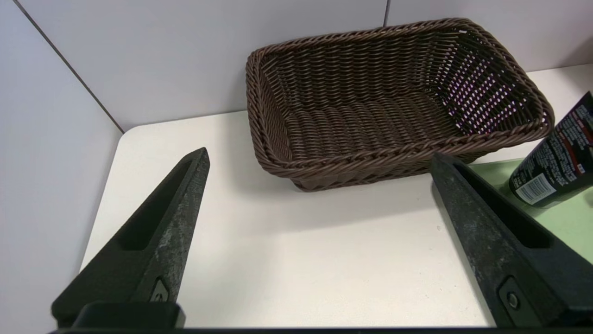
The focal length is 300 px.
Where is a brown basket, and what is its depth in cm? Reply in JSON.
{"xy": [394, 97], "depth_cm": 44.0}
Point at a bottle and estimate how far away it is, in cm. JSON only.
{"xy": [555, 162], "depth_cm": 27.1}
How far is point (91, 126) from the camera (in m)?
0.404
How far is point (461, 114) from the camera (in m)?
0.393
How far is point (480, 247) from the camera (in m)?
0.088
